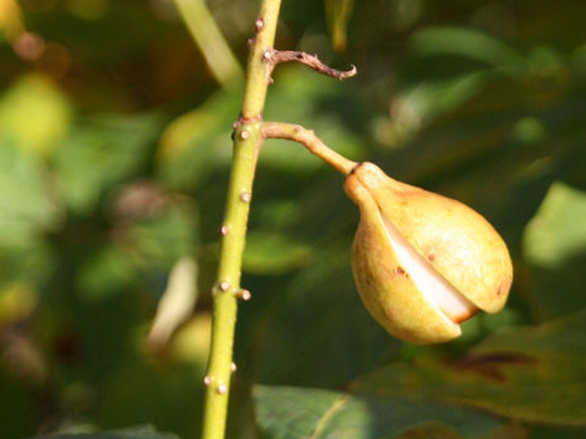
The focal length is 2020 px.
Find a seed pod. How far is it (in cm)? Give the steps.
Pixel: (423, 258)
Opposite edges: (346, 175), (474, 314)
Size in pixels = √((474 - 346)² + (314 - 175)²) = 189 px
Real size ≈ 3.7 cm
Distance = focal length × real size / size in pixels = 2020 × 3.7 / 189 = 39.5 cm
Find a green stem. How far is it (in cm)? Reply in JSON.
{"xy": [233, 294], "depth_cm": 39.0}
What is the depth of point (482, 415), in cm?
51.2
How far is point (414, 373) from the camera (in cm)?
54.1
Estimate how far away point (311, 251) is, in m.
0.622
